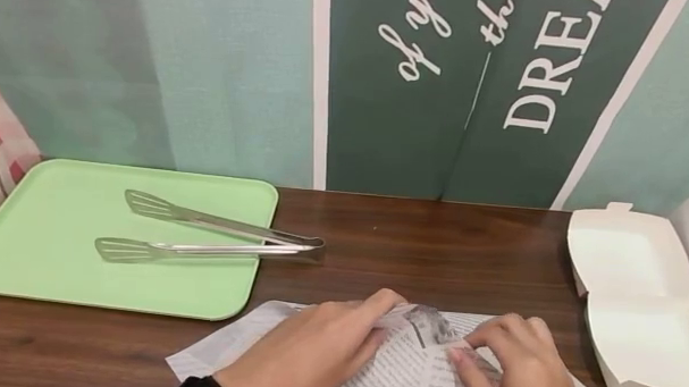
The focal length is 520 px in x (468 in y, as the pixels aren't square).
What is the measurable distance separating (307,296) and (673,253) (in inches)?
15.93

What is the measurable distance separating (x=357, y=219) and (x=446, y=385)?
0.280 m

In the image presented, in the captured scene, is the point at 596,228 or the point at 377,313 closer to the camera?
the point at 377,313

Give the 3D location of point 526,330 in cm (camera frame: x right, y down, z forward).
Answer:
(14.3, 11.8, 39.6)

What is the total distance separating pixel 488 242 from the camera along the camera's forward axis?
634 millimetres

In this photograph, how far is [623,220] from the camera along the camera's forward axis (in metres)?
0.596

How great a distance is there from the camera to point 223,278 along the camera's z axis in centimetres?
54.4

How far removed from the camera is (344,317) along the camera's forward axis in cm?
37.9

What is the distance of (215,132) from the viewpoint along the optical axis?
2.026 feet

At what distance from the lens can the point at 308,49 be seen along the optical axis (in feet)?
1.776

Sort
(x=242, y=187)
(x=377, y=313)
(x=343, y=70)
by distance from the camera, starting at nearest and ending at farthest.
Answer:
(x=377, y=313) < (x=343, y=70) < (x=242, y=187)

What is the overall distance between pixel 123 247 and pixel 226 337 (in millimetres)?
154

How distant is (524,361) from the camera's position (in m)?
0.362

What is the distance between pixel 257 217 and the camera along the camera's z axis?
0.605 m

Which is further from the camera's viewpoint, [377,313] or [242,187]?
[242,187]

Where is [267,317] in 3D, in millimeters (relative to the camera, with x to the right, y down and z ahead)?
(-79, 140, 520)

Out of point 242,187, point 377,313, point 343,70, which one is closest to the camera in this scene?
point 377,313

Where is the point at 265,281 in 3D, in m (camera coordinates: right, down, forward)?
(-0.086, 0.105, 0.558)

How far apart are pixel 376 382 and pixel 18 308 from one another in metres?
0.378

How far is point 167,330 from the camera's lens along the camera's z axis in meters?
0.507

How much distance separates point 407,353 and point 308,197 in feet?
0.966

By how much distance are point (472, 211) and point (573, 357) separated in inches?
9.59
